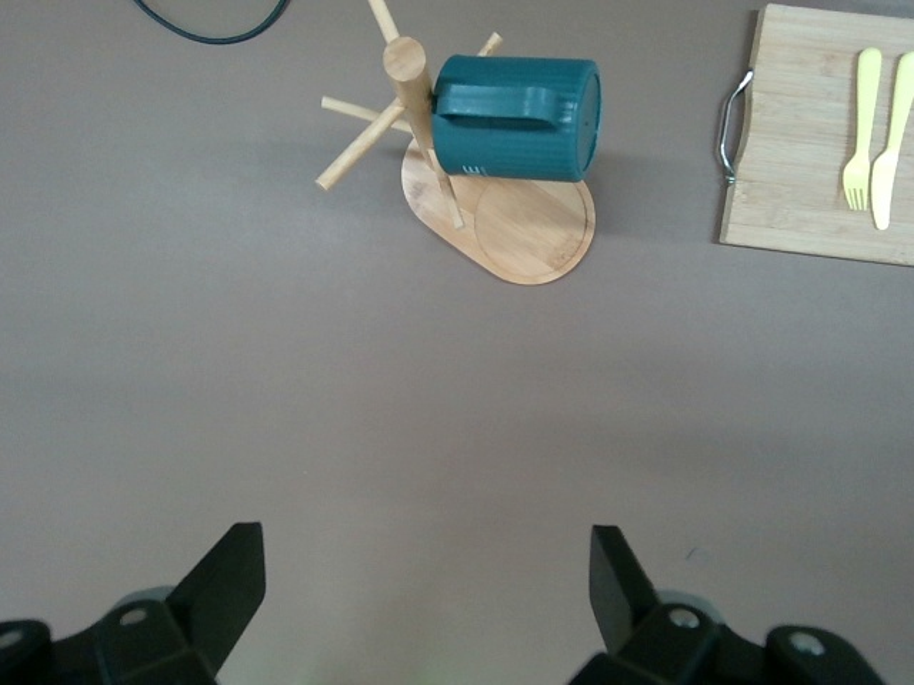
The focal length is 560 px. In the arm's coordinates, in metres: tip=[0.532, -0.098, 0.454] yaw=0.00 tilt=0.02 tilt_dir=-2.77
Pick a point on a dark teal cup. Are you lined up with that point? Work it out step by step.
Dark teal cup: pixel (511, 117)
Where the gripper would land: (460, 365)
Error right in the picture ~ 0.042 m
Error up in the picture ~ 0.188 m
Picture right, in the arm's axes = (cos(yaw), sin(yaw)) = (cos(0.00), sin(0.00)) = (1.000, 0.000)
Picture up, in the arm's axes = (-sin(yaw), cos(yaw)) = (0.000, 1.000)
Move = error right * picture right + error up * picture up = 0.042 * (1.000, 0.000) + 0.188 * (0.000, 1.000) = (0.042, 0.188) m
Target = tip + move = (0.532, -0.098) + (0.042, 0.188) = (0.574, 0.090) m
Distance to move = sqrt(0.042**2 + 0.188**2) = 0.193 m
Lined up (within 0.02 m)? 0.193 >= 0.02, so no
